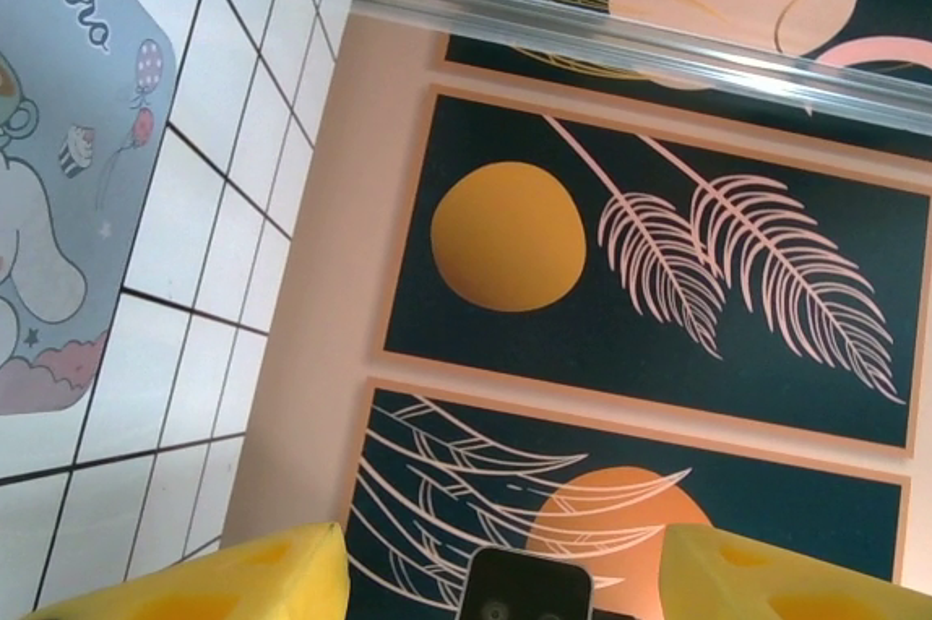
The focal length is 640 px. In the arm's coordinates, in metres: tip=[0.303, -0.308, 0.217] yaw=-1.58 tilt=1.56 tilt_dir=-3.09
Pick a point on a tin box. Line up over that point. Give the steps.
Tin box: pixel (25, 250)
Where the gripper would land: left of the picture
Gap right in the picture ~ -0.005 m (measured parallel to the ground, though from here the point appears right of the landing spot)
Gap up in the picture ~ -0.088 m
Picture right, in the arm's axes = (cos(yaw), sin(yaw)) = (cos(-1.58), sin(-1.58)) = (-0.009, -1.000)
Picture up, in the arm's axes = (-sin(yaw), cos(yaw)) = (1.000, -0.009)
Move = gap right * picture right + gap up * picture up = -0.005 * (-0.009, -1.000) + (-0.088) * (1.000, -0.009) = (-0.088, 0.006) m
New position = tip + move = (0.303, -0.308) + (-0.088, 0.006) = (0.215, -0.302) m
Distance to move = sqrt((-0.088)**2 + 0.006**2) = 0.088 m
Lined up before moving (within 0.02 m)? 0.088 >= 0.02, so no
